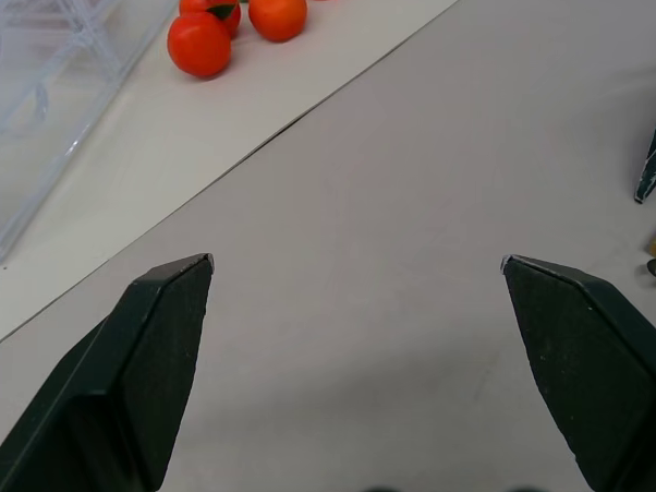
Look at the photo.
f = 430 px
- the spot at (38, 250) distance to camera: 9 inches
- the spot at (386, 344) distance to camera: 7 inches
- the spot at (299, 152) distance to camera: 9 inches
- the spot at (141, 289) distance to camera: 3 inches
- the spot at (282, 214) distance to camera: 9 inches
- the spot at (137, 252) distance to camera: 8 inches
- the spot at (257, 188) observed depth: 9 inches
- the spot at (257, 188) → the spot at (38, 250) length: 5 inches
